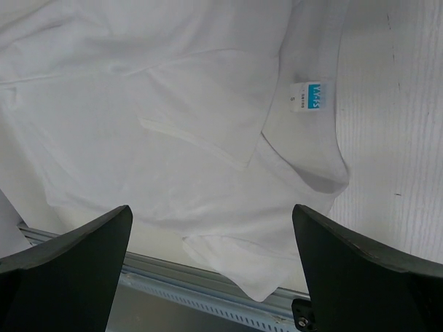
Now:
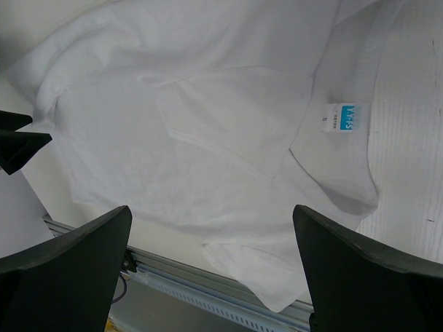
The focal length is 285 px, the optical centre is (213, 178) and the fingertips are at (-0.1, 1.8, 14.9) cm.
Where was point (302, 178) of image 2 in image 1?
[275, 161]
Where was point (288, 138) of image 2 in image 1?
[259, 122]
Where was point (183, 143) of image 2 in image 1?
[156, 134]
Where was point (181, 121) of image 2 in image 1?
[153, 111]
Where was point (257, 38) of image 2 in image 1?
[223, 20]
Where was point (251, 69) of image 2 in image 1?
[219, 52]
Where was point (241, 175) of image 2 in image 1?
[216, 163]
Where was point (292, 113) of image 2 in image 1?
[261, 95]
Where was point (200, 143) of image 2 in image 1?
[174, 133]
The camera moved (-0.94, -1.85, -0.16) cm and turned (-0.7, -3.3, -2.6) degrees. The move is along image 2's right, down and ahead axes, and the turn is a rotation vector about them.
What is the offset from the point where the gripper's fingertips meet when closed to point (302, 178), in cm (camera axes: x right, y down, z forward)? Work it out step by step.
In image 1: (275, 161)
Lens distortion: small
Without the rotation = (275, 161) rotated by (0.7, 3.3, 2.6) degrees = (293, 160)
Parallax in y = 160 - 178 = -18 px
Pixels from centre = 160 - 178 = -18 px
Depth = (focal length * move down - pixels from centre * move ahead) / parallax = (285 * (-1.85) - (-18) * (-0.16)) / (-18) = (-527.25 - 2.88) / (-18) = -530.13 / (-18) = 29.5 cm
Right of the camera = (x - centre x) * depth / focal length = (302 - 213) * 29.5 / 285 = 9.2 cm
Down from the camera = (y - centre y) * depth / focal length = (178 - 178) * 29.5 / 285 = 0.0 cm
Offset = (right, down, depth) - fingertips = (9.2, 0.0, 29.5) - (-0.1, 1.8, 14.9) = (9.3, -1.8, 14.6) cm
Between the fingers? no
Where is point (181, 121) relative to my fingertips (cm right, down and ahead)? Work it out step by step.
In image 1: (153, 111)
Lens distortion: small
Without the rotation = (153, 111) rotated by (0.7, 3.3, 2.6) degrees = (173, 106)
Parallax in y = 106 - 121 = -15 px
Pixels from centre = 106 - 178 = -72 px
Depth = (focal length * move down - pixels from centre * move ahead) / parallax = (285 * (-1.85) - (-72) * (-0.16)) / (-15) = (-527.25 - 11.52) / (-15) = -538.77 / (-15) = 35.9 cm
Right of the camera = (x - centre x) * depth / focal length = (181 - 213) * 35.9 / 285 = -4.0 cm
Down from the camera = (y - centre y) * depth / focal length = (121 - 178) * 35.9 / 285 = -7.2 cm
Offset = (right, down, depth) - fingertips = (-4.0, -7.2, 35.9) - (-0.1, 1.8, 14.9) = (-3.9, -9.0, 21.0) cm
Between the fingers? no
